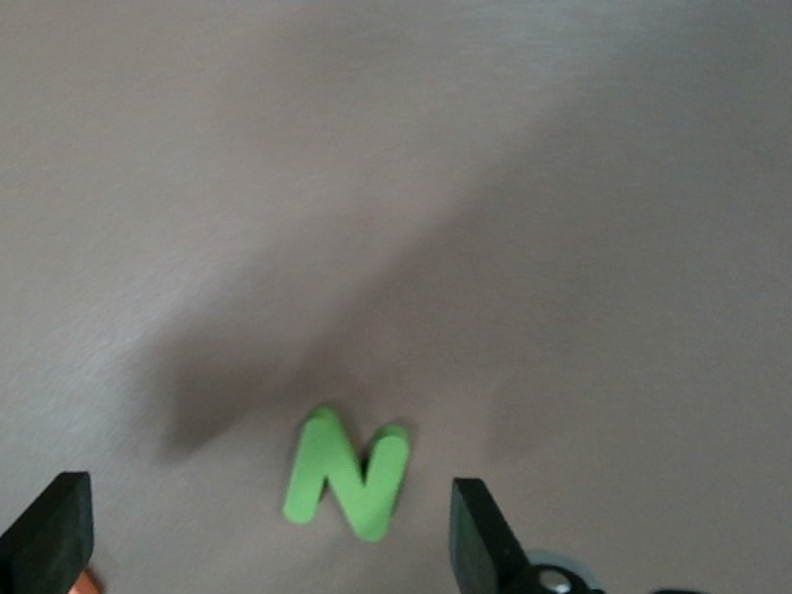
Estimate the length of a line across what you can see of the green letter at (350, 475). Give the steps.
Physical span ≈ 3.0 cm
Opposite edges: (294, 461), (398, 487)
Span in pixels = √((398 - 294)² + (487 - 461)²) = 107 px
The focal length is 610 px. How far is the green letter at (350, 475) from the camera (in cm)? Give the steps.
Depth = focal length × physical span / span in pixels = 610 × 3.0 / 107 = 17.1 cm
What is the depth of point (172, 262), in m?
0.173
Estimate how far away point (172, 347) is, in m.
0.175
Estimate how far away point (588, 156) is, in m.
0.162
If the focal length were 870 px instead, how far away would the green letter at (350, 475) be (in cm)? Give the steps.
Depth = focal length × physical span / span in pixels = 870 × 3.0 / 107 = 24.4 cm
